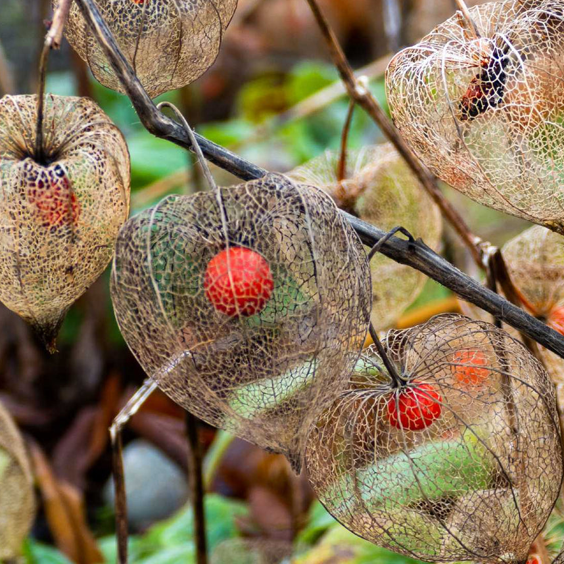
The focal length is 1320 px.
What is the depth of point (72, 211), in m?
0.27
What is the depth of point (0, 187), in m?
0.27
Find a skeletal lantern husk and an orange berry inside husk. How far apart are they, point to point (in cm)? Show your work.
Skeletal lantern husk: pixel (260, 335), depth ≈ 25.5 cm
Orange berry inside husk: pixel (238, 281), depth ≈ 25.1 cm
Gap across the image ≈ 1.1 cm
Depth gap = 25.5 - 25.1 = 0.4 cm
Distance = √(gap across the image² + depth gap²) = √(1.1² + 0.4²) = 1.2 cm
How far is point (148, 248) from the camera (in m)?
0.26
